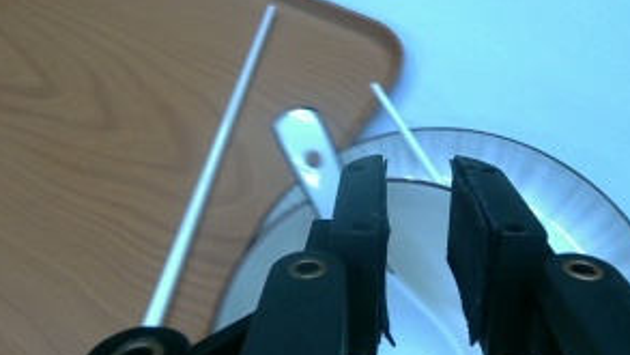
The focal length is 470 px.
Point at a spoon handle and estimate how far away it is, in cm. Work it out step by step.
Position in the image: (304, 143)
Edge pixels: (292, 171), (335, 150)
Size in the image = √((335 - 292)² + (171 - 150)²) = 48 px
Physical size ≈ 1.6 cm
Distance = focal length × physical size / size in the image = 470 × 1.6 / 48 = 15.7 cm
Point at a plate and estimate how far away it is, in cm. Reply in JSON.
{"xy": [613, 211], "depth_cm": 20.9}
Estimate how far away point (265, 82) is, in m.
0.282
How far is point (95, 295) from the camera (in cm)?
21.9
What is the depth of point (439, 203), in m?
0.172
